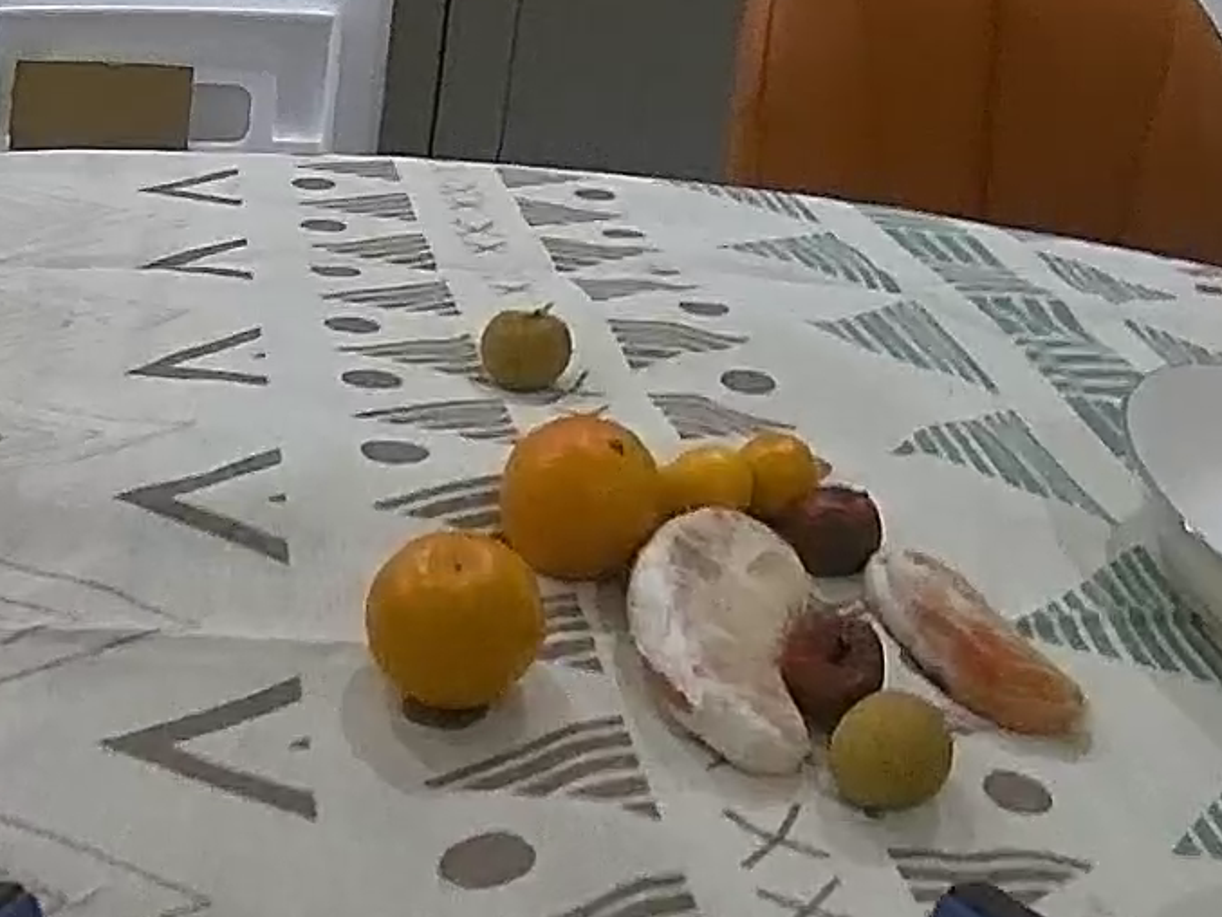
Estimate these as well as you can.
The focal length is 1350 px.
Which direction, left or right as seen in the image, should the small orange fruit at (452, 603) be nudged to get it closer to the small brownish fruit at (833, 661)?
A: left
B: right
B
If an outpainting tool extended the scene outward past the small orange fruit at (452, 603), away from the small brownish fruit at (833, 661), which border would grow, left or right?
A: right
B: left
B
